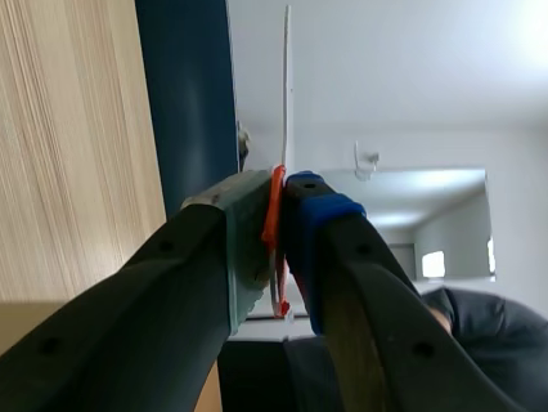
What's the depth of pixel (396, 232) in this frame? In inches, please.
127.7in.

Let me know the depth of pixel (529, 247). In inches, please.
100.4in.

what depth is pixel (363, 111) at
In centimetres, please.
250.4cm.

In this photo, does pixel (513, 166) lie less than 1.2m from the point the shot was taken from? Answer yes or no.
No.

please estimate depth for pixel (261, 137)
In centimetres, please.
284.7cm.

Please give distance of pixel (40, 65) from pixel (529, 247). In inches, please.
106.2in.

